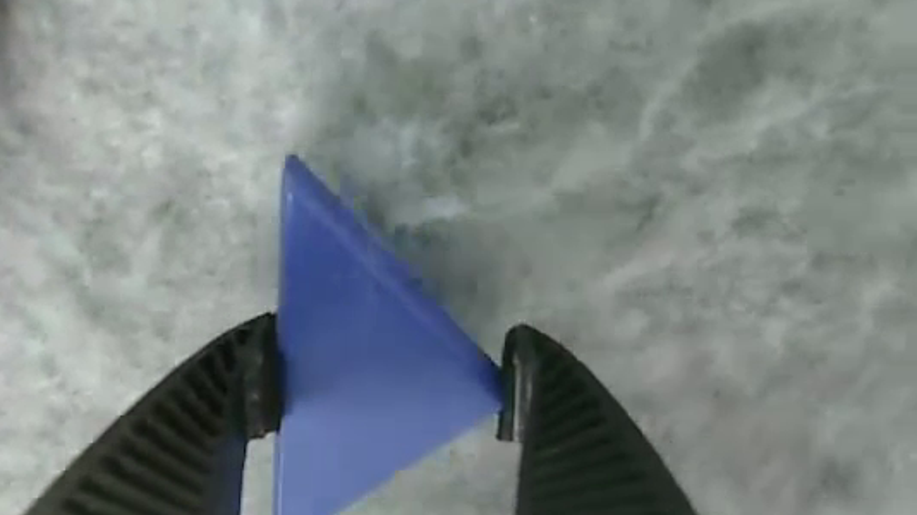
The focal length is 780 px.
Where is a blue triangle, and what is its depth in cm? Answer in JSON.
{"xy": [359, 309], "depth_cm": 11.3}
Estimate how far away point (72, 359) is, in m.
0.138
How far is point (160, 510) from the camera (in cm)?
8.7
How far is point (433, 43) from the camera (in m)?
0.109
